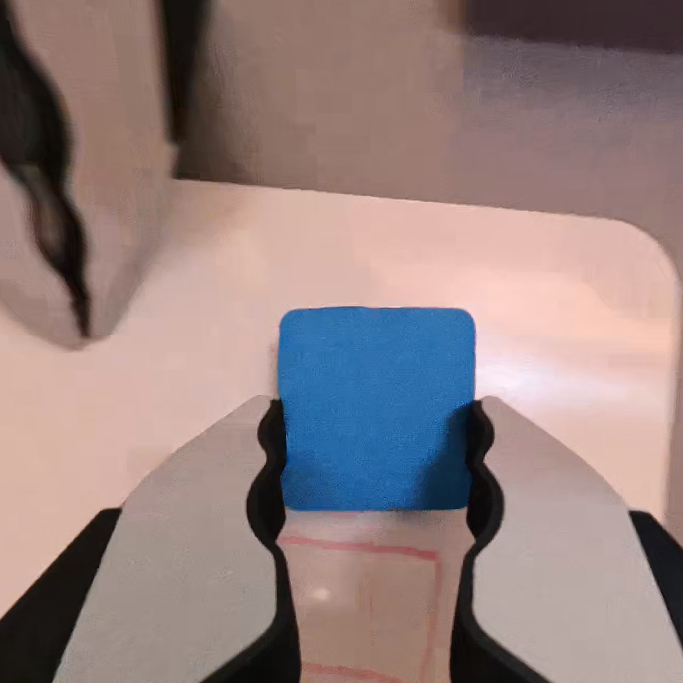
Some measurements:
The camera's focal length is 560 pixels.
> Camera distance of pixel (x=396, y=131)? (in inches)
6.8 in
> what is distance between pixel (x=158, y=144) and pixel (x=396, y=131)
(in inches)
2.7 in
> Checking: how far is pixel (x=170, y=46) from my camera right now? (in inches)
5.2 in
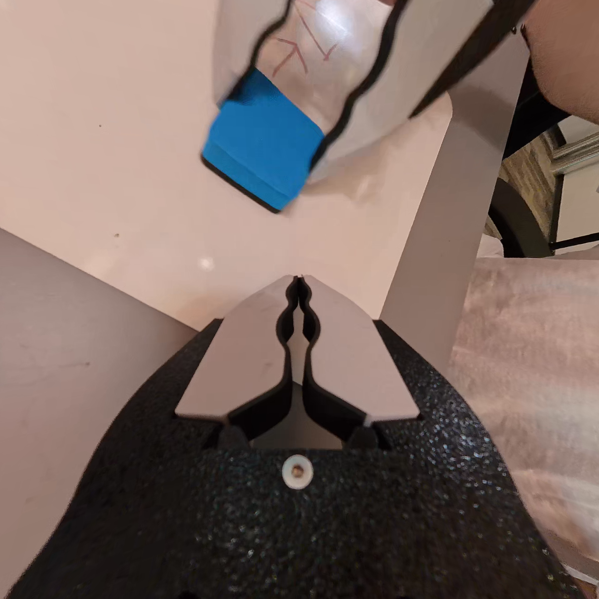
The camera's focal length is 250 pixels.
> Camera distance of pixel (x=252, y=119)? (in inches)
4.7 in
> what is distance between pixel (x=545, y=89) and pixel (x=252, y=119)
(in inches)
13.9 in
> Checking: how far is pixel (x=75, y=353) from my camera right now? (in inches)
3.8 in
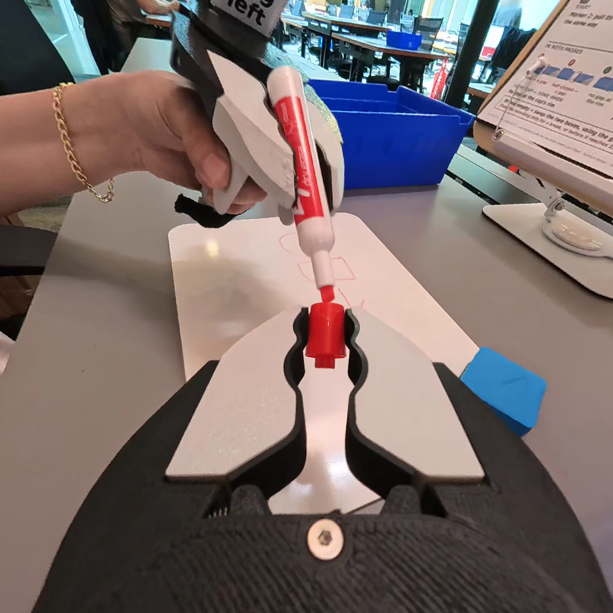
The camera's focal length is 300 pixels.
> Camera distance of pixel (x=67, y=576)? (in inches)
1.9 in
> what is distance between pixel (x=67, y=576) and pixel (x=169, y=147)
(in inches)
8.9 in
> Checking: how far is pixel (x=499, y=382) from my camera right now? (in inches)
7.7 in
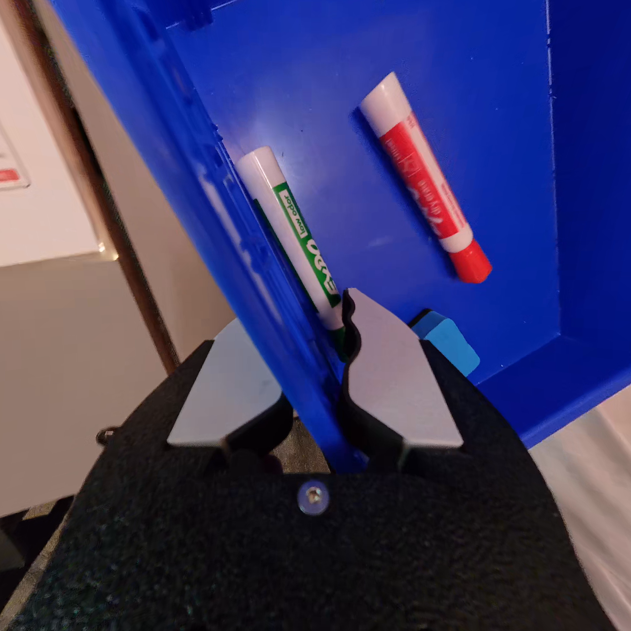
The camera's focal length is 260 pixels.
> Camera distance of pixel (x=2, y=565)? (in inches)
17.7 in
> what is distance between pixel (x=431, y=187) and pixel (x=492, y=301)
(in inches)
4.1 in
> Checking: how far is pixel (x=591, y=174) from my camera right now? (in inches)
6.0 in
